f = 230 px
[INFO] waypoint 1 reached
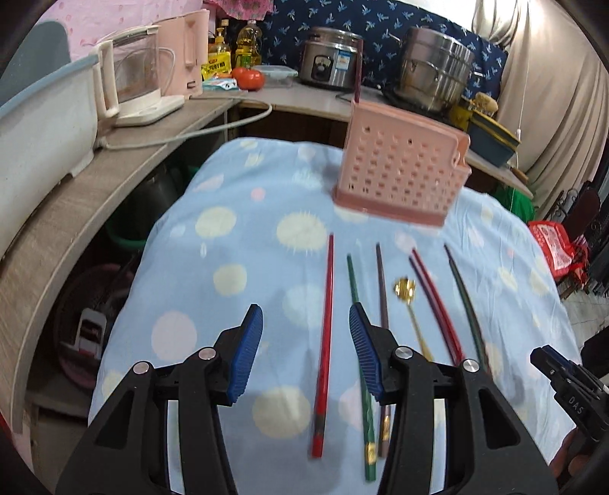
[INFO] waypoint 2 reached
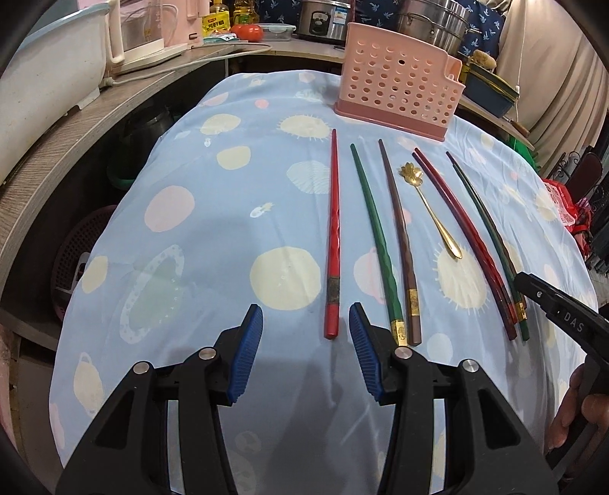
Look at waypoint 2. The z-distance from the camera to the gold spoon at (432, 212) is 7.9 inches.
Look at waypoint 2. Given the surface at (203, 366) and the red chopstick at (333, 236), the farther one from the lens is the red chopstick at (333, 236).
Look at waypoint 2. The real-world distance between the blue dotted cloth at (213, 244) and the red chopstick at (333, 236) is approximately 3.4 inches.
